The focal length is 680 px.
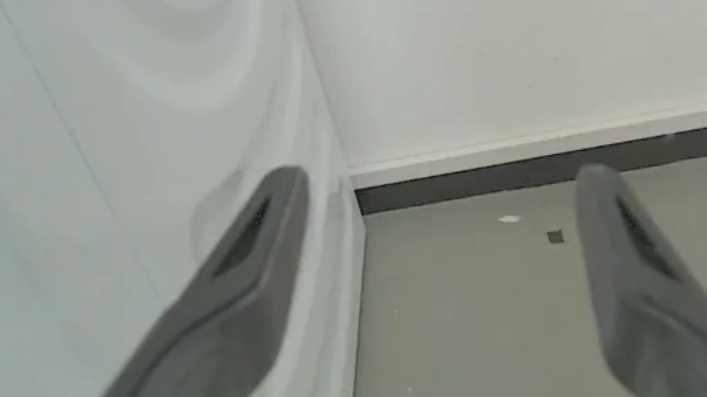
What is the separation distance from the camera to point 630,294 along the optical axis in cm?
8.6

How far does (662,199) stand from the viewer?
756mm

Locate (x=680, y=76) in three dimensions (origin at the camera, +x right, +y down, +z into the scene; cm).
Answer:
(37.5, -14.1, 73.5)

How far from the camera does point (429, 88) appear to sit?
30.17 inches

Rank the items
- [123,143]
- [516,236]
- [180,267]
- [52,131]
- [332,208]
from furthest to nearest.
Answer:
[516,236] → [332,208] → [180,267] → [123,143] → [52,131]

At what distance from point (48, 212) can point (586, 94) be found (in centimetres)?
63.9

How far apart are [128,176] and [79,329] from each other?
0.07 metres

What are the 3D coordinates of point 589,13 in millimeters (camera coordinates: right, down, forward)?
(255, -202, 701)

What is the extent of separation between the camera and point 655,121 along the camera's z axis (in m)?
0.77

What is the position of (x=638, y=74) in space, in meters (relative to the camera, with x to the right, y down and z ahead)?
(0.326, -0.142, 0.737)

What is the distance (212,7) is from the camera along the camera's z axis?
452 millimetres

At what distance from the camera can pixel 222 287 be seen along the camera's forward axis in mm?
89

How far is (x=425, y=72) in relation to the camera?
2.481 feet

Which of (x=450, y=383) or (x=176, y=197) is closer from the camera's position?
(x=176, y=197)

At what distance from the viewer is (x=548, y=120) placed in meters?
0.78

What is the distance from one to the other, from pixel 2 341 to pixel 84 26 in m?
0.13

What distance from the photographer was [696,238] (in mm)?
695

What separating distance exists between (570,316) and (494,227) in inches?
6.48

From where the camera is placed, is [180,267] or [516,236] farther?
[516,236]

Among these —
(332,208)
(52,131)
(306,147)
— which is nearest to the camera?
(52,131)

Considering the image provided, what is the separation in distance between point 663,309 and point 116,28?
0.980 ft

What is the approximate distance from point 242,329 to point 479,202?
2.539 feet
